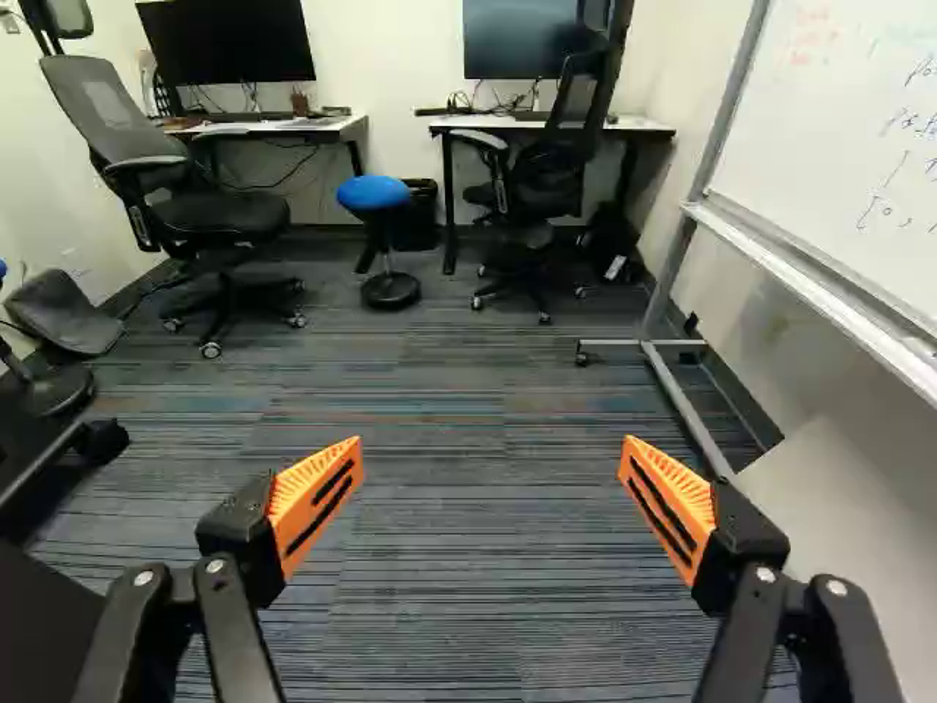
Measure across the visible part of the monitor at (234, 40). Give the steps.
Actual span ≈ 80.4 cm
Endpoints: (151, 44), (306, 38)
Span in the image = sqrt((306 - 151)^2 + (44 - 38)^2) = 155 px
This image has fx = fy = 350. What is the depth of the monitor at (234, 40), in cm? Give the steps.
Depth = focal length * actual span / span in the image = 350 * 80.4 / 155 = 181.5 cm
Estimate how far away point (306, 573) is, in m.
0.91
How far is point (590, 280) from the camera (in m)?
2.17
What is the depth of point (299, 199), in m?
2.44
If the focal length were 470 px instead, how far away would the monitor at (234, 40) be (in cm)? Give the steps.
Depth = focal length * actual span / span in the image = 470 * 80.4 / 155 = 243.8 cm
